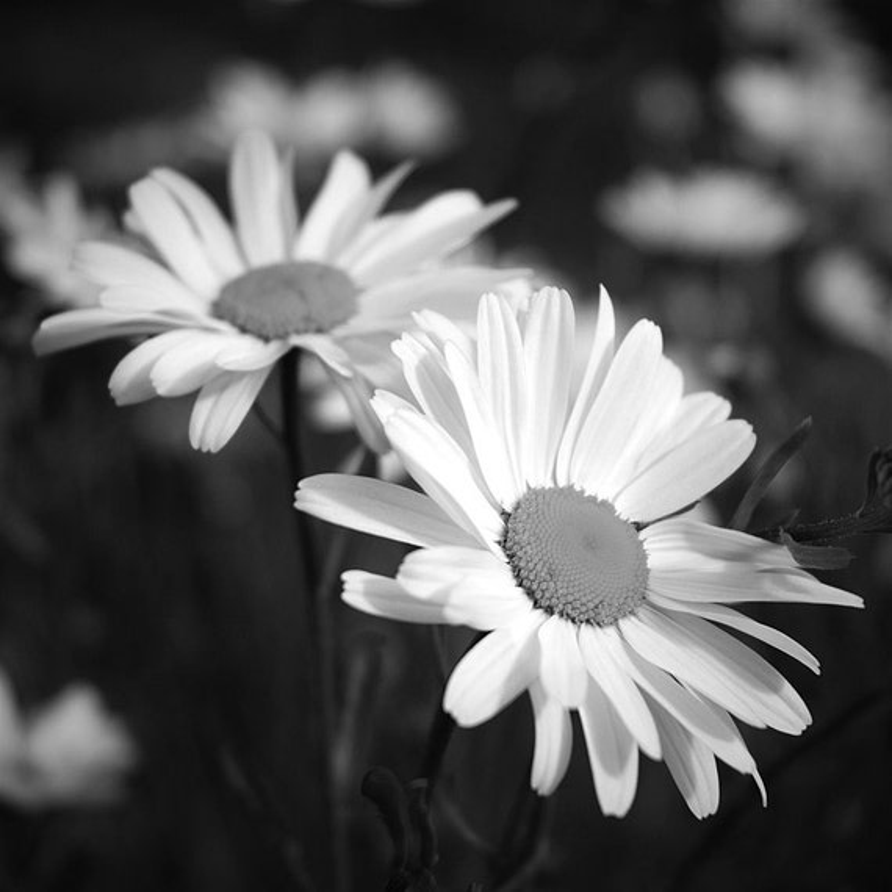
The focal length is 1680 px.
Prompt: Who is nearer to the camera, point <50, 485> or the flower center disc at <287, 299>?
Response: flower center disc at <287, 299>

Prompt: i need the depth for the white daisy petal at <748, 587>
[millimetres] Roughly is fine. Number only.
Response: 156

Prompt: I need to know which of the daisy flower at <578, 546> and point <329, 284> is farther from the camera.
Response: point <329, 284>

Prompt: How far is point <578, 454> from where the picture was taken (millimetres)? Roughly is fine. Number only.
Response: 171

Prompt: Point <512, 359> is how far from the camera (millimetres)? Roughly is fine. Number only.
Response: 163

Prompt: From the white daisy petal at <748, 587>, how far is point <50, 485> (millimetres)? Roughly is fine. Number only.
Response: 146

